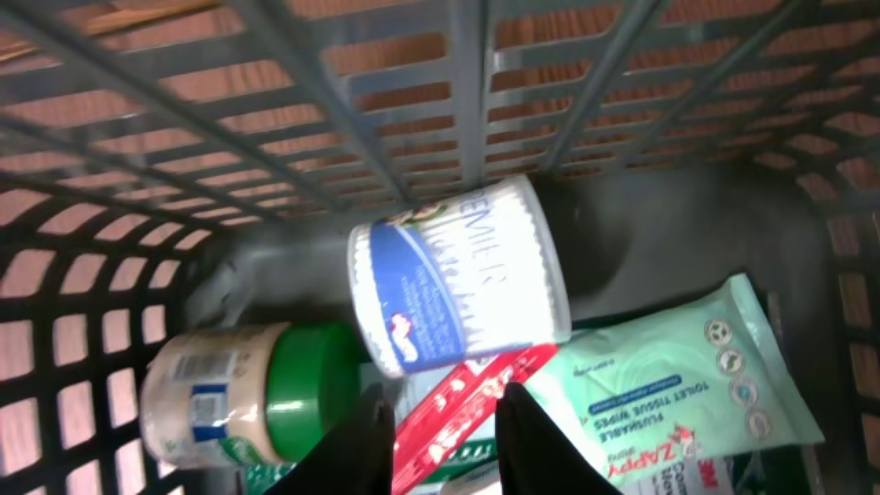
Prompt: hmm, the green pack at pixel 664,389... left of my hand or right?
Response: Hmm, right.

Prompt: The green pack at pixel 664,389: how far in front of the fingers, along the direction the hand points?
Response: 3.8 inches in the pointing direction.

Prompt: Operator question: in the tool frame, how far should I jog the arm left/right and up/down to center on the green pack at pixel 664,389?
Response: Move the gripper 4.3 inches right and 3.4 inches down.

